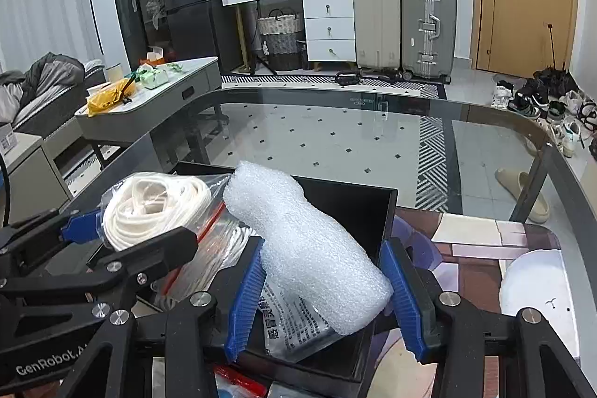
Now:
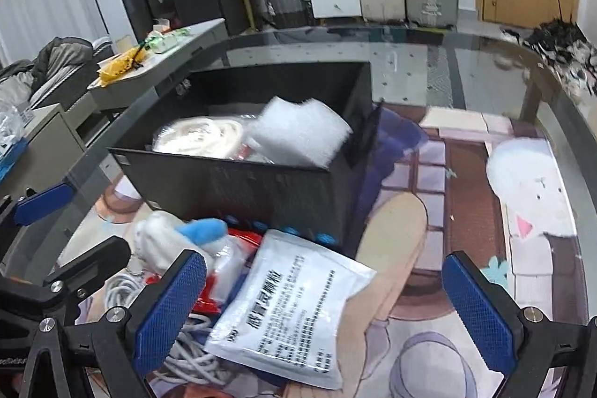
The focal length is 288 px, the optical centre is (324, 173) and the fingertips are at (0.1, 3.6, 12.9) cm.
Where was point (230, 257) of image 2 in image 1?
out of view
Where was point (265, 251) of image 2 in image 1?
out of view
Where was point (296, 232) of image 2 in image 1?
[306, 387]
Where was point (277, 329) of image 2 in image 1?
out of view
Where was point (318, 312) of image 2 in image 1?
out of view
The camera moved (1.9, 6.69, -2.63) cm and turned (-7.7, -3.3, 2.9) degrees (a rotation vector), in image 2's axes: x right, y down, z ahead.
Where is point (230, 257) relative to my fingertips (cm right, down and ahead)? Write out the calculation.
In image 1: out of view, so can't triangulate
Depth by eye: about 16.1 cm
Right of the camera: about -5.6 cm
Down from the camera: about 5.0 cm
From the fingertips = (right, down, depth) - fingertips = (-5.6, 5.0, 16.1) - (0.1, 3.6, 12.9) = (-5.7, 1.4, 3.2) cm
Between the fingers? no
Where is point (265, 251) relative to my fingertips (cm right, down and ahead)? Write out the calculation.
In image 1: out of view, so can't triangulate
Depth by eye: about 16.1 cm
Right of the camera: about -3.4 cm
Down from the camera: about 4.5 cm
From the fingertips = (right, down, depth) - fingertips = (-3.4, 4.5, 16.1) - (0.1, 3.6, 12.9) = (-3.5, 0.9, 3.2) cm
Between the fingers? no
